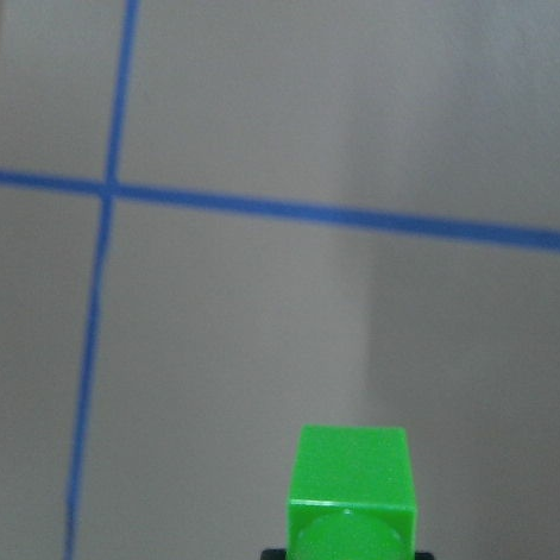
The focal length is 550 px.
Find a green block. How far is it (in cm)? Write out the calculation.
Position in the image: (352, 505)
Edges: (289, 497), (415, 500)
Apparent span = √((415 - 289)² + (500 - 497)²) = 126 px
Physical span ≈ 3.0 cm
Distance = focal length · physical span / apparent span = 550 · 3.0 / 126 = 13.1 cm
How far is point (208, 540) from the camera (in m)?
0.330
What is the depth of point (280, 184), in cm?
31.5
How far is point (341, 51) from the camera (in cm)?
30.3
